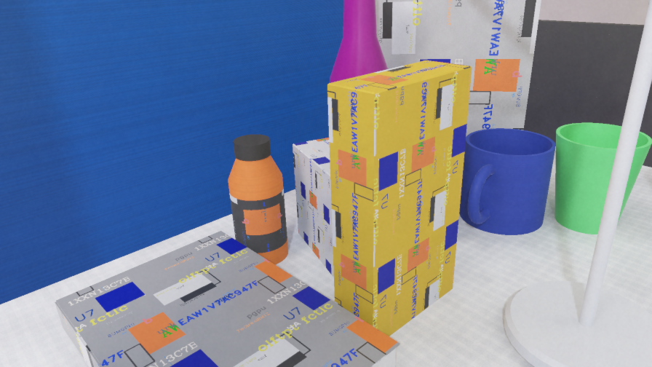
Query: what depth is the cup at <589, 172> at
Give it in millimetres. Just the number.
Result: 427
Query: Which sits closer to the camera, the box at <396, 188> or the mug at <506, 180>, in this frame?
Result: box
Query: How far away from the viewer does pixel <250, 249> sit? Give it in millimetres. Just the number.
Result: 405
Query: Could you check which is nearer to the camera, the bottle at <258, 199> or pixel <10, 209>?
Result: bottle at <258, 199>
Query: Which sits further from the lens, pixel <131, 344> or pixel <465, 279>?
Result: pixel <465, 279>
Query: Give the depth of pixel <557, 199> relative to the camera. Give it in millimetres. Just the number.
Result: 472
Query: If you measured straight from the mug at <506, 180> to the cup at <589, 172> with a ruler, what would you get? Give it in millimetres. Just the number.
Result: 70
